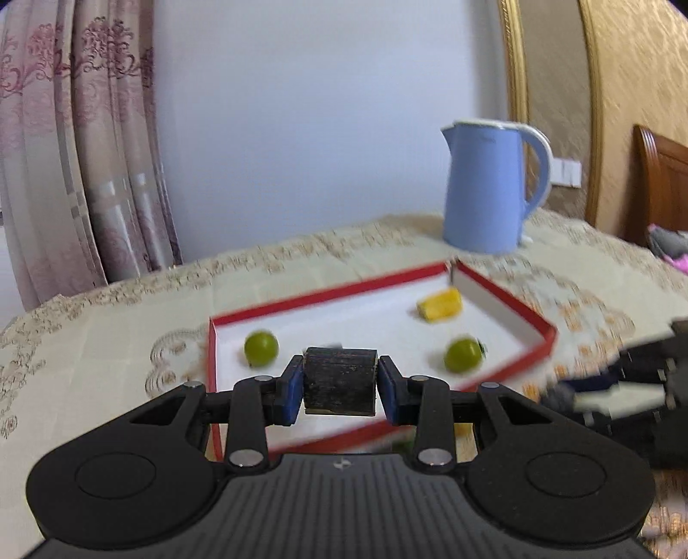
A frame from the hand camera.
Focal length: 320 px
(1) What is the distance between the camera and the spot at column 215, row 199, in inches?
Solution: Looks like 44.9 inches.
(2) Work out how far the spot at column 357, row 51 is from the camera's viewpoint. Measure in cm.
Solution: The camera is 86.7 centimeters from the spot at column 357, row 51.
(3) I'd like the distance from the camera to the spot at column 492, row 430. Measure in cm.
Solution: Estimated at 6.9 centimeters.
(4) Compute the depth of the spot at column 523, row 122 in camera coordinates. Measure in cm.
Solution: Maybe 80.2 centimeters.
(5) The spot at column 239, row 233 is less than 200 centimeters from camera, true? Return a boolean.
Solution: True
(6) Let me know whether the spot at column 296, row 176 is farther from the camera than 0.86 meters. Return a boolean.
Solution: True
